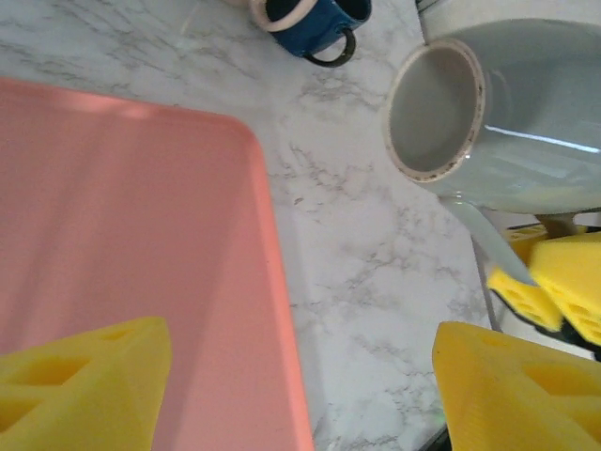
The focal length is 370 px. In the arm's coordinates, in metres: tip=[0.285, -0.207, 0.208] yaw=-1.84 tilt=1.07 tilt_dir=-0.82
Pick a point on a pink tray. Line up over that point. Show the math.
Pink tray: at (136, 213)
Where the gripper would land: (91, 339)
Error right in the image ≈ 0.014 m
Error up in the image ≈ 0.088 m
Image right, in the arm's axes = (cos(yaw), sin(yaw)) = (cos(-1.84), sin(-1.84)) = (-0.266, -0.964)
Image up, in the arm's axes = (-sin(yaw), cos(yaw)) = (0.964, -0.266)
Move = error right × image right + error up × image up = 0.014 × (-0.266, -0.964) + 0.088 × (0.964, -0.266) = (0.081, -0.037) m
Goal = tip + move = (0.285, -0.207) + (0.081, -0.037) = (0.366, -0.244) m
Length of the move = √(0.081² + (-0.037)²) = 0.089 m
Already lined up (within 0.02 m)? 0.089 ≥ 0.02, so no
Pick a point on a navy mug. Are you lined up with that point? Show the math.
Navy mug: at (305, 27)
Where the gripper would land: (91, 339)
Error right in the image ≈ 0.133 m
Error up in the image ≈ 0.311 m
Image right, in the arm's axes = (cos(yaw), sin(yaw)) = (cos(-1.84), sin(-1.84)) = (-0.266, -0.964)
Image up, in the arm's axes = (-sin(yaw), cos(yaw)) = (0.964, -0.266)
Move = error right × image right + error up × image up = 0.133 × (-0.266, -0.964) + 0.311 × (0.964, -0.266) = (0.264, -0.211) m
Goal = tip + move = (0.285, -0.207) + (0.264, -0.211) = (0.549, -0.418) m
Length of the move = √(0.264² + (-0.211)²) = 0.338 m
Lined up (within 0.02 m)? 0.338 ≥ 0.02, so no
